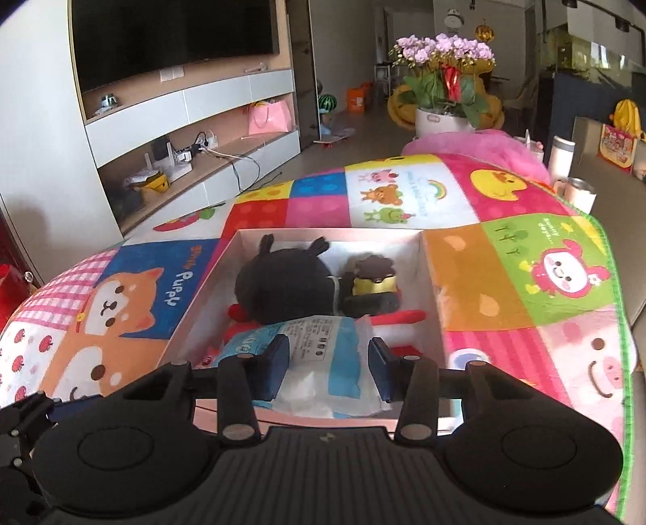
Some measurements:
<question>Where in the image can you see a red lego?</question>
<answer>The camera can't see the red lego from here.</answer>
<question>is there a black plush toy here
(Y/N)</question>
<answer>Y</answer>
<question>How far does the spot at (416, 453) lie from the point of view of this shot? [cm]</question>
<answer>5.0 cm</answer>
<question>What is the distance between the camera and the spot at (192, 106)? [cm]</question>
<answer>128.7 cm</answer>
